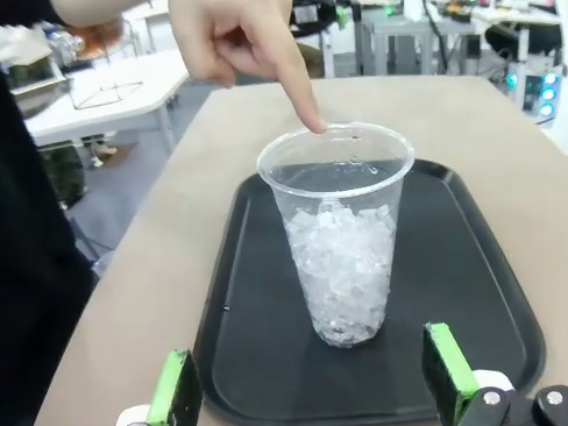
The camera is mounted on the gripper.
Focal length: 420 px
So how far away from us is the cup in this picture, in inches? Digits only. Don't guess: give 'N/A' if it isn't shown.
9.1
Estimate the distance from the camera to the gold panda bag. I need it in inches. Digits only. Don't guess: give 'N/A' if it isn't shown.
N/A
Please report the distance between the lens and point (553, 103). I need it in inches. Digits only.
92.2
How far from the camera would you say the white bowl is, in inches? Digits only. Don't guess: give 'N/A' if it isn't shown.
N/A
